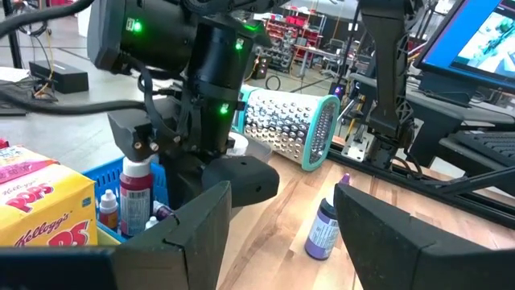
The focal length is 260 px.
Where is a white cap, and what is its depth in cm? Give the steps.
Position in the image: (137, 169)
Endpoints: (122, 167), (149, 168)
Size in the image = sqrt((149 - 122)^2 + (168 - 167)^2) = 27 px
Physical size: about 2.6 cm
Depth = focal length * physical size / size in the image = 260 * 2.6 / 27 = 25.0 cm
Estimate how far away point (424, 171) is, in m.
0.664
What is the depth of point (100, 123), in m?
2.307
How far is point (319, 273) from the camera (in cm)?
31.6
